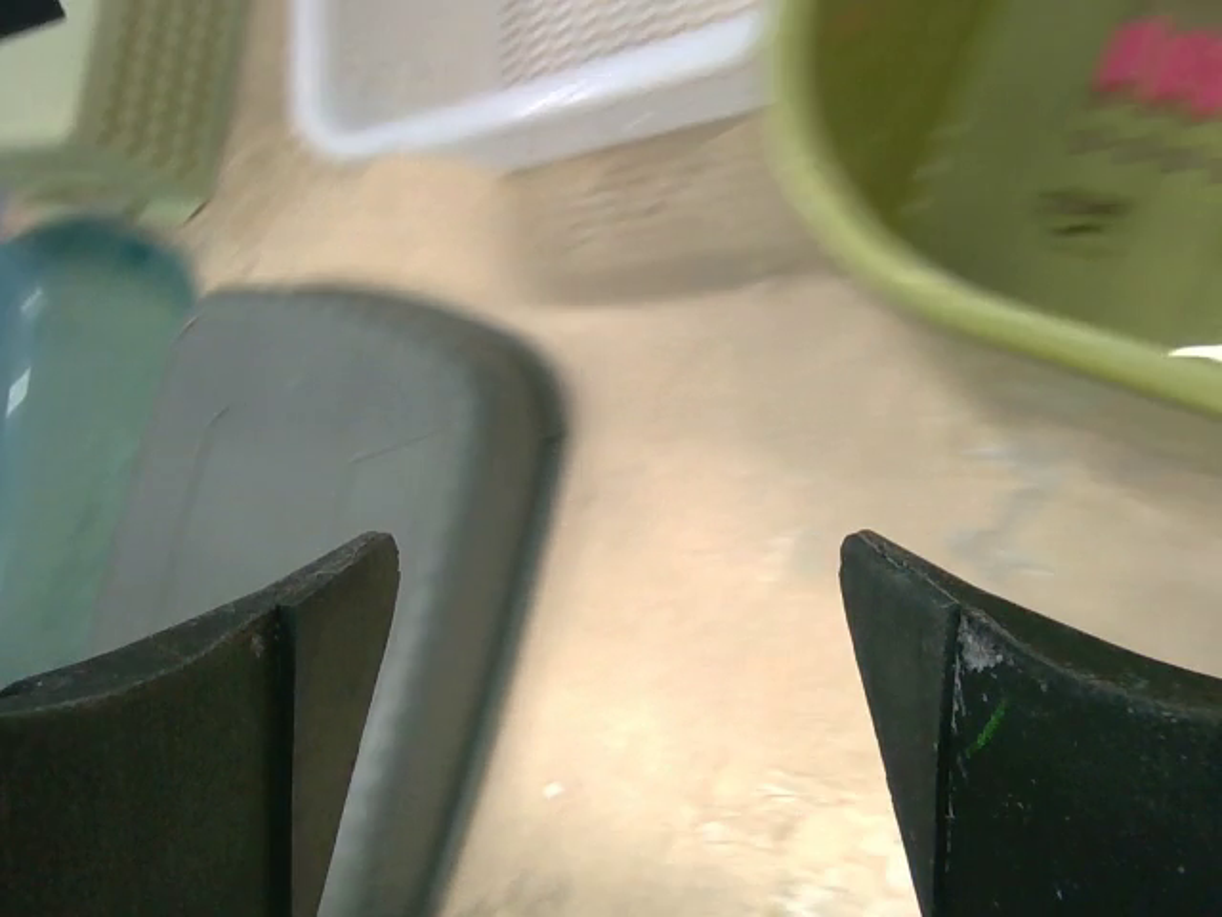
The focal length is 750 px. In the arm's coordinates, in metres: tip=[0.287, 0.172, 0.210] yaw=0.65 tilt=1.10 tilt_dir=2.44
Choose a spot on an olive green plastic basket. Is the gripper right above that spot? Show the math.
Olive green plastic basket: pixel (1020, 205)
Going straight down, the gripper lands at: (801, 568)
Offset right in the picture ≈ 0.095 m
Offset up in the picture ≈ 0.136 m
Picture right, in the arm's axes = (cos(yaw), sin(yaw)) = (cos(0.65), sin(0.65)) = (0.796, 0.605)
Picture up, in the arm's axes = (-sin(yaw), cos(yaw)) = (-0.605, 0.796)
Move = offset right × picture right + offset up × picture up = 0.095 × (0.796, 0.605) + 0.136 × (-0.605, 0.796) = (-0.007, 0.166) m
Target = tip + move = (0.287, 0.172) + (-0.007, 0.166) = (0.280, 0.338) m
Length of the move = √((-0.007)² + 0.166²) = 0.166 m
Lined up (within 0.02 m)? 0.166 ≥ 0.02, so no
